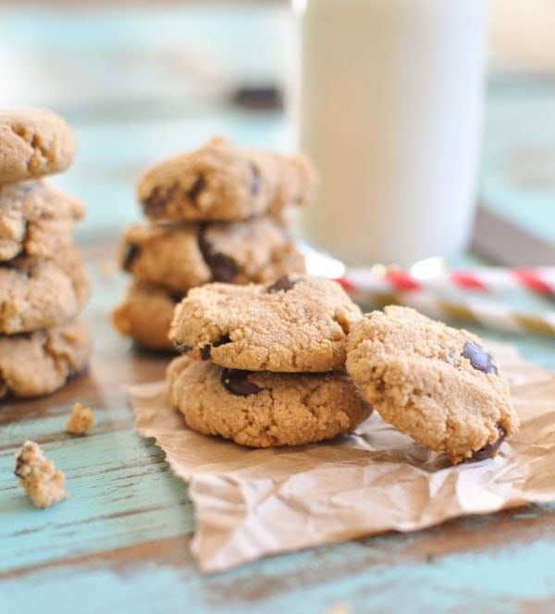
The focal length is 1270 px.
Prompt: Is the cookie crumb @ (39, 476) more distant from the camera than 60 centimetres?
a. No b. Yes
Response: a. No

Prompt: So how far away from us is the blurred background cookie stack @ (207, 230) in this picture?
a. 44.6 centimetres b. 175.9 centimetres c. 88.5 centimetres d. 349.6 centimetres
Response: a. 44.6 centimetres

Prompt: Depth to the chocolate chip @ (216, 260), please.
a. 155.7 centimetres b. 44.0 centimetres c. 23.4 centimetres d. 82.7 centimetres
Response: b. 44.0 centimetres

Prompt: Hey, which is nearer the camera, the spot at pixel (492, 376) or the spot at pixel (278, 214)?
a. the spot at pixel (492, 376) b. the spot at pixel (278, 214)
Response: a. the spot at pixel (492, 376)

